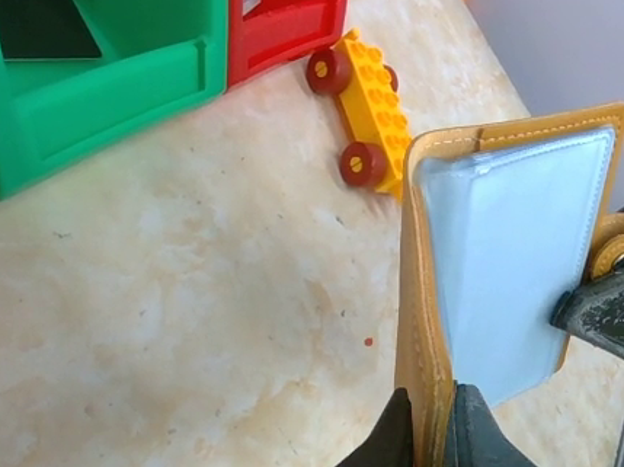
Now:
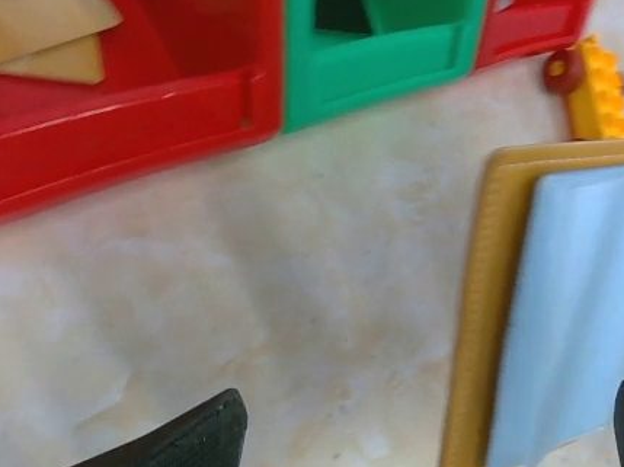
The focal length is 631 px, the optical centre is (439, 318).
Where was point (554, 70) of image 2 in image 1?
[319, 71]
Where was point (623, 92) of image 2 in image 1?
[393, 87]
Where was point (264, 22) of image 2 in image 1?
out of view
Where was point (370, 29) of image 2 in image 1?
[99, 53]
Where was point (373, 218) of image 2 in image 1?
[141, 272]
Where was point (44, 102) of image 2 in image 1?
out of view
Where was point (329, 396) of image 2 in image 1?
out of view
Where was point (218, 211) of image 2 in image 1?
out of view
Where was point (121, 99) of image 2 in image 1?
out of view
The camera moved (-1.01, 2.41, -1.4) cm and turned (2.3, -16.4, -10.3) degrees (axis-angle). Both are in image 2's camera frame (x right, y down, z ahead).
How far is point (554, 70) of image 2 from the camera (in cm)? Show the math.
Same point in image 1: (319, 71)
Lens distortion: small
Corrected for the turn = (319, 71) rotated by (-2.3, 16.4, 10.3) degrees = (544, 100)
Disparity in y = 100 − 70 = 30 px
Pixels from centre = 100 − 318 = -218 px
Depth = (focal length × move down − pixels from centre × move ahead) ÷ disparity = (631 × 2.41 − (-218) × (-1.4)) ÷ 30 = (1520.71 − 305.2) ÷ 30 = 1215.51 ÷ 30 = 40.5 cm
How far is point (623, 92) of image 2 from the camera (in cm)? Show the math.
Same point in image 1: (393, 87)
Lens distortion: small
Corrected for the turn = (393, 87) rotated by (-2.3, 16.4, 10.3) degrees = (615, 121)
Disparity in y = 121 − 92 = 29 px
Pixels from centre = 121 − 318 = -197 px
Depth = (focal length × move down − pixels from centre × move ahead) ÷ disparity = (631 × 2.41 − (-197) × (-1.4)) ÷ 29 = (1520.71 − 275.8) ÷ 29 = 1244.91 ÷ 29 = 42.9 cm
